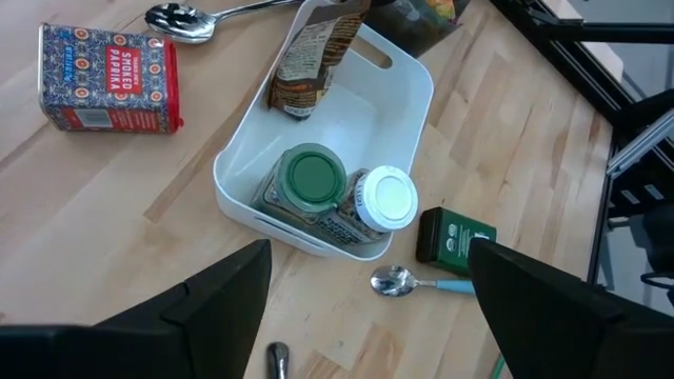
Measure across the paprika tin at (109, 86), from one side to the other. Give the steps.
Physical size ≈ 7.1 cm
Opposite edges: (108, 129), (112, 31)
Size in pixels = √((112 − 108)² + (129 − 31)²) = 98 px
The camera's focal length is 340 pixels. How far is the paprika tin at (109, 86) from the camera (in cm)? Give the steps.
Distance = focal length × physical size / size in pixels = 340 × 7.1 / 98 = 24.6 cm
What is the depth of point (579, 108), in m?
0.569
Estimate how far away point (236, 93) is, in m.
0.321
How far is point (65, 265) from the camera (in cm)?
23.7
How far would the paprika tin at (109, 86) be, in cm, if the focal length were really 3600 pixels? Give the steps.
Distance = focal length × physical size / size in pixels = 3600 × 7.1 / 98 = 260.8 cm
